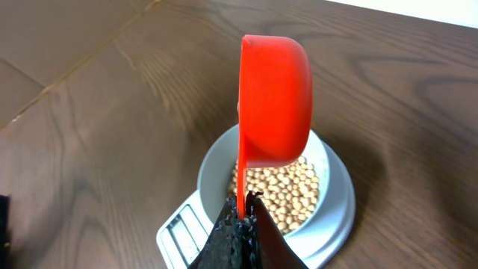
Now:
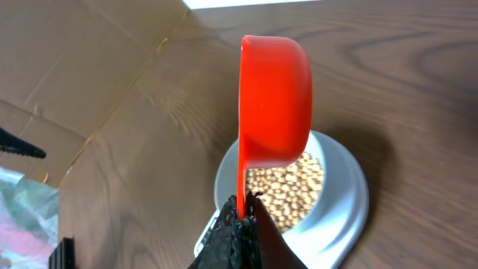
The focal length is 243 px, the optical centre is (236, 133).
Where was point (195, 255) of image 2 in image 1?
[157, 241]
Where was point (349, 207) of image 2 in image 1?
[337, 221]
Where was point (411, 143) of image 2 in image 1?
[403, 166]
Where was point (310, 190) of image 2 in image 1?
[300, 195]
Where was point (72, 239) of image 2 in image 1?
[8, 197]
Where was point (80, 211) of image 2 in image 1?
[23, 168]
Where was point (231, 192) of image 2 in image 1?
[215, 182]
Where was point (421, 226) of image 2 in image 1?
[400, 249]
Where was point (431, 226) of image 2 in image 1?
[409, 251]
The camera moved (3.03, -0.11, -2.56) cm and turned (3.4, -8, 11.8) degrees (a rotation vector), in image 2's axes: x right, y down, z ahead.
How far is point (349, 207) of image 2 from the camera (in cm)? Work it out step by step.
In image 1: (337, 221)
Lens distortion: small
With the camera's turn undone = (337, 221) rotated by (-3.4, 8, -11.8) degrees = (402, 217)
Disparity in x = 402 - 349 = 53 px
Pixels from centre = 402 - 236 = 166 px
Depth = (focal length * move right - pixels from centre * move ahead) / disparity = (243 * 3.03 - 166 * (-2.56)) / 53 = (736.29 - (-424.96)) / 53 = 1161.25 / 53 = 21.9 cm
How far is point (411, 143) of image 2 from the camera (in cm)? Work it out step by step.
In image 1: (403, 166)
Lens distortion: small
With the camera's turn undone = (403, 166) rotated by (-3.4, 8, -11.8) degrees = (465, 142)
Disparity in x = 465 - 411 = 54 px
Pixels from centre = 465 - 236 = 229 px
Depth = (focal length * move right - pixels from centre * move ahead) / disparity = (243 * 3.03 - 229 * (-2.56)) / 54 = (736.29 - (-586.24)) / 54 = 1322.53 / 54 = 24.5 cm
